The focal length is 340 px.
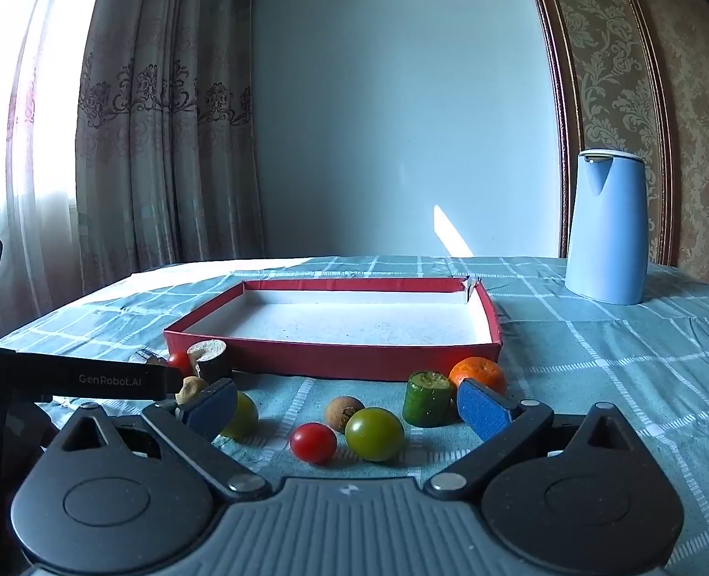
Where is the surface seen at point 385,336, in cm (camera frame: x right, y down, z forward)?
(3.2, 4.9, 35.1)

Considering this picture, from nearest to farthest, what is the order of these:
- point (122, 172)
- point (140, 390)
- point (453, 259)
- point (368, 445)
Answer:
point (140, 390) < point (368, 445) < point (453, 259) < point (122, 172)

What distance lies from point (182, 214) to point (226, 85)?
594mm

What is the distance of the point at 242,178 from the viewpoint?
4.502ft

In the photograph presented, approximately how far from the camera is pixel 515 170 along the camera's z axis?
3.201 ft

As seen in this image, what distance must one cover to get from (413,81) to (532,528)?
1.284m

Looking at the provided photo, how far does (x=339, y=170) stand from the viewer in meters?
1.253

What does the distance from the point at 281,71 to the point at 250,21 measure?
1.182ft

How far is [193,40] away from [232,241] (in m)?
0.842

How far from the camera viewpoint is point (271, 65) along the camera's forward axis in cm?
124.2

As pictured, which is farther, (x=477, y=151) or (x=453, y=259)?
(x=477, y=151)

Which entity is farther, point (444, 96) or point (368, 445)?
point (444, 96)

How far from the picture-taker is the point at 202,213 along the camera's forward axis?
112.5cm

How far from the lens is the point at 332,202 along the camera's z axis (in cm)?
129.8

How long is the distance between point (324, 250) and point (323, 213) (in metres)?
0.149

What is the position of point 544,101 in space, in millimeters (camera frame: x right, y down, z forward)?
(609, -601, 862)

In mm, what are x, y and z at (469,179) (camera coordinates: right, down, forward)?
(381, -361, 1057)

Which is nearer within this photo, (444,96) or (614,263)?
(614,263)

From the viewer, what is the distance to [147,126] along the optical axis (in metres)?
0.850

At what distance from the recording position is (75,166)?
69.1cm

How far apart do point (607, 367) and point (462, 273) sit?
1.151ft

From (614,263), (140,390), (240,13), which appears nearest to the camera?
(140,390)

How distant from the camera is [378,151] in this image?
117.3 cm
